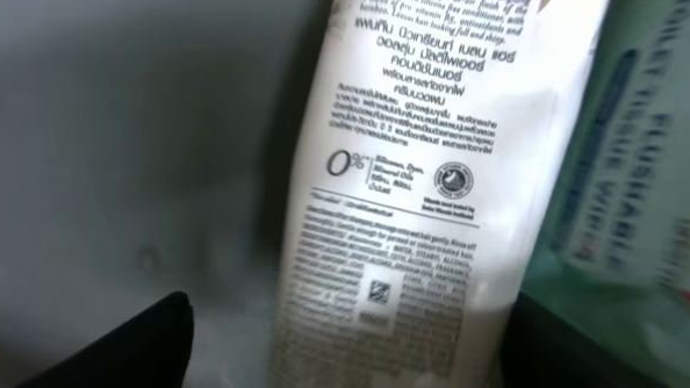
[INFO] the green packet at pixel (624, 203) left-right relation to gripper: Right
